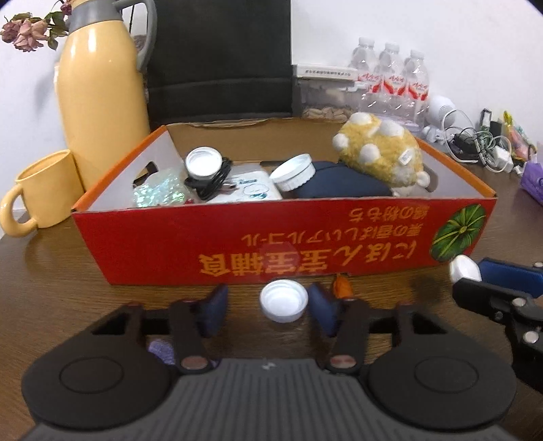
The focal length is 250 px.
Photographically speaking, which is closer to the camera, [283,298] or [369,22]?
[283,298]

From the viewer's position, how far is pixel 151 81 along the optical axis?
361mm

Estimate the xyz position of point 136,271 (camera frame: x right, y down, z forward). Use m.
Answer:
(-0.096, 0.032, 0.163)

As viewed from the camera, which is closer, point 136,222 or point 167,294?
point 136,222

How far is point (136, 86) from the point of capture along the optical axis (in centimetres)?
28.3

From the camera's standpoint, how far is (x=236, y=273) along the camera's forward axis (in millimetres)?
169

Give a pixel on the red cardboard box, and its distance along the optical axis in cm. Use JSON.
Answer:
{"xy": [238, 251], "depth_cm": 15.6}

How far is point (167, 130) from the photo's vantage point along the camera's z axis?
0.315m

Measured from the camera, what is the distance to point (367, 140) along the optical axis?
206 mm

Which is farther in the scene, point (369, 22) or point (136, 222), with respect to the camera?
point (369, 22)

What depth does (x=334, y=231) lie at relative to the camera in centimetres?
15.0

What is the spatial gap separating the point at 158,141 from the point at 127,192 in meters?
0.111

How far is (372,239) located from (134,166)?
22.3cm

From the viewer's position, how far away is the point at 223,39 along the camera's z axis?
330 mm

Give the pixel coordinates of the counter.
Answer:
(51, 271)

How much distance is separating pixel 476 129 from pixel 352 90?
489 millimetres

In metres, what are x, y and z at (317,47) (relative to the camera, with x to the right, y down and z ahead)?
(0.100, -0.374, 0.427)

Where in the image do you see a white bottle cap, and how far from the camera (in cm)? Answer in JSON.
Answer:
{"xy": [283, 300], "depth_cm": 15.6}

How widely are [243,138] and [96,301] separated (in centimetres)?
27.0

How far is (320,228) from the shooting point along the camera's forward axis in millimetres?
148
